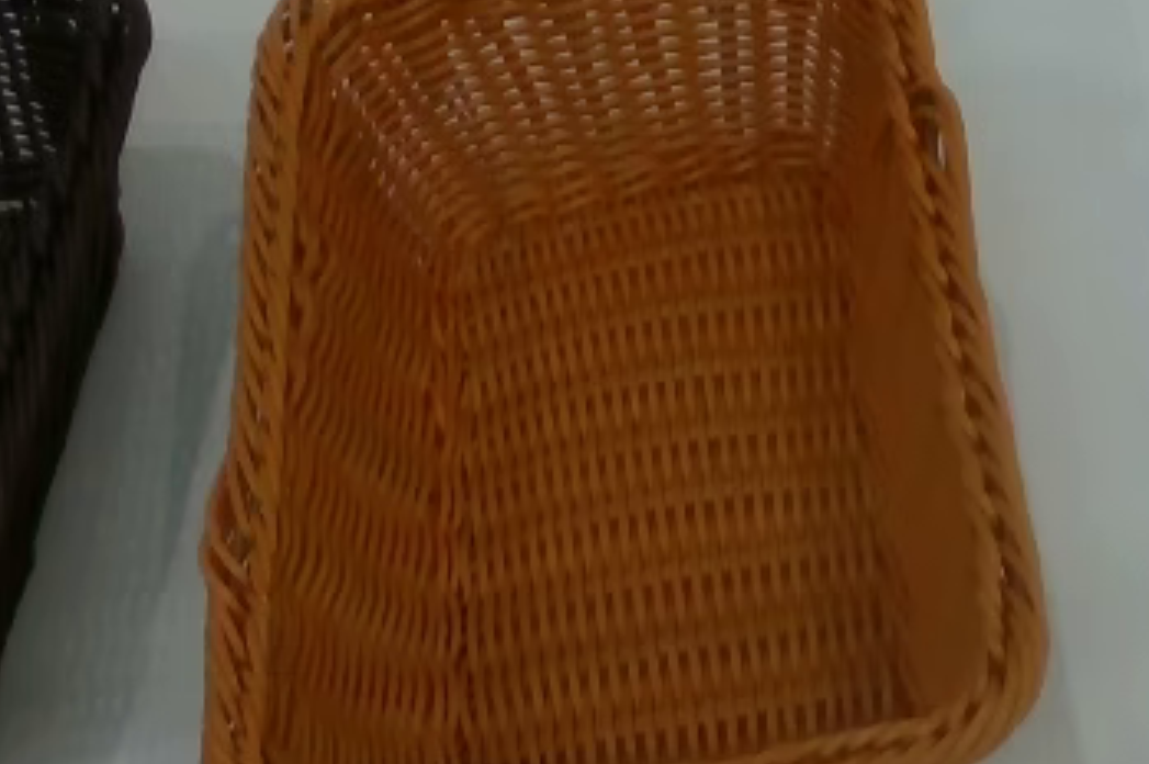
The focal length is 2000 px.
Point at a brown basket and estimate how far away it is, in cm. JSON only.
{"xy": [600, 377], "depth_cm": 60.8}
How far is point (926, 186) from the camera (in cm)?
52.5
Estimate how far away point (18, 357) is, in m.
0.570
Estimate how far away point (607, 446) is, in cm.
59.4
